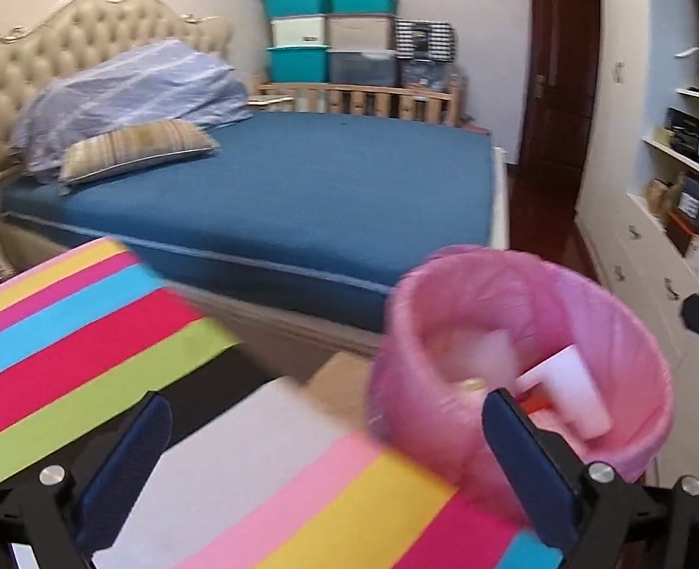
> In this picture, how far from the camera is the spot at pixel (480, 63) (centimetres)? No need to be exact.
about 299 centimetres
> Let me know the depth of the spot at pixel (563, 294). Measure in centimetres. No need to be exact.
about 32 centimetres
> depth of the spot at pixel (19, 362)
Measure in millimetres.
about 204 millimetres
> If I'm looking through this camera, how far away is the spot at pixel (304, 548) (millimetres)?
about 137 millimetres
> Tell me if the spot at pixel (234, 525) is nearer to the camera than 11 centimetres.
no
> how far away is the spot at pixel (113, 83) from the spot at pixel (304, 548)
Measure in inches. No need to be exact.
about 69 inches
